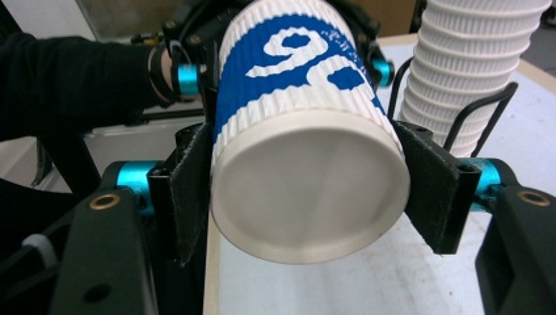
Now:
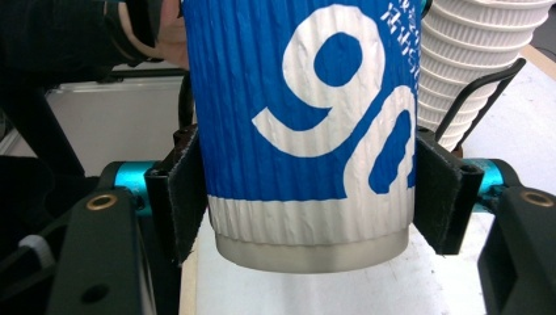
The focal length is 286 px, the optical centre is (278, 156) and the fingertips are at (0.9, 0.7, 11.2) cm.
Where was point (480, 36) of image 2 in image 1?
[468, 65]
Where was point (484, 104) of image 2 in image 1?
[486, 125]
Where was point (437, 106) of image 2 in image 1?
[438, 130]
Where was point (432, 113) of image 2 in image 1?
[435, 136]
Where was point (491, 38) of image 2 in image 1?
[478, 66]
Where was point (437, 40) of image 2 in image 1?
[430, 70]
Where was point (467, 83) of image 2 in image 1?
[463, 107]
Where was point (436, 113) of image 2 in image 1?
[438, 136]
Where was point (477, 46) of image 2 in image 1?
[467, 74]
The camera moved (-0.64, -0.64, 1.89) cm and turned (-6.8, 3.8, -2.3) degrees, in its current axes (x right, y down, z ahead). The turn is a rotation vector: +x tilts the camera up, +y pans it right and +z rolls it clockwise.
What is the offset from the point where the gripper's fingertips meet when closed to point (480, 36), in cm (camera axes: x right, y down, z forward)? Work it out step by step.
Same point in image 1: (468, 65)
Lens distortion: small
Without the rotation = (468, 65) rotated by (6.8, -3.8, 2.3) degrees = (453, 38)
Disparity in x = 453 − 480 = -27 px
Pixels from centre = 453 − 278 = 175 px
Depth = (focal length × move right − pixels from centre × move ahead) ÷ disparity = (286 × (-0.64) − 175 × 1.89) ÷ (-27) = (-183.04 − 330.75) ÷ (-27) = -513.79 ÷ (-27) = 19.0 cm
Right of the camera ≈ 13.6 cm
Down from the camera ≈ -8.1 cm
Offset = (right, down, depth) − fingertips = (13.6, -8.1, 19.0) − (0.9, 0.7, 11.2) = (12.7, -8.8, 7.8) cm
Between the fingers? no
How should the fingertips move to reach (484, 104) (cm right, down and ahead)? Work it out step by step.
Same point in image 1: (486, 125)
Lens distortion: small
Without the rotation = (486, 125) rotated by (6.8, -3.8, 2.3) degrees = (463, 100)
Disparity in x = 463 − 484 = -21 px
Pixels from centre = 463 − 278 = 185 px
Depth = (focal length × move right − pixels from centre × move ahead) ÷ disparity = (286 × (-0.64) − 185 × 1.89) ÷ (-21) = (-183.04 − 349.65) ÷ (-21) = -532.69 ÷ (-21) = 25.4 cm
Right of the camera ≈ 18.5 cm
Down from the camera ≈ -4.7 cm
Offset = (right, down, depth) − fingertips = (18.5, -4.7, 25.4) − (0.9, 0.7, 11.2) = (17.6, -5.4, 14.2) cm
Between the fingers? no
